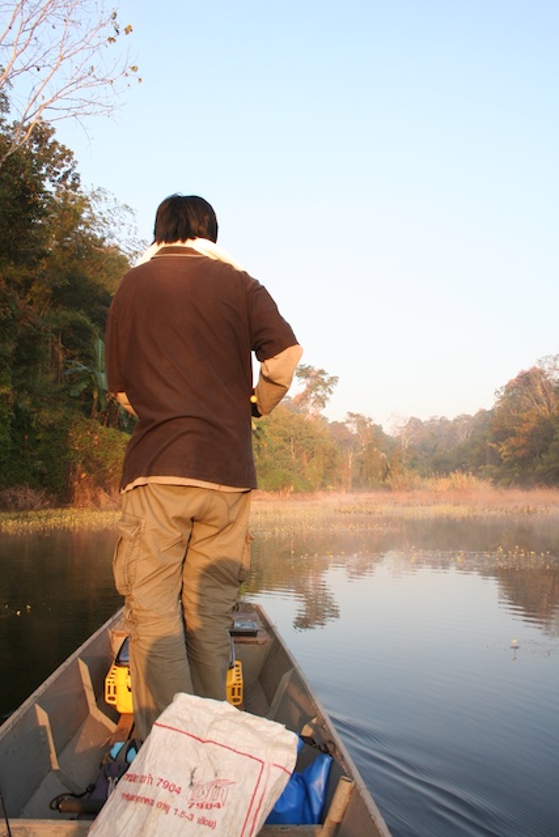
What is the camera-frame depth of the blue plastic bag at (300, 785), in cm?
235.5
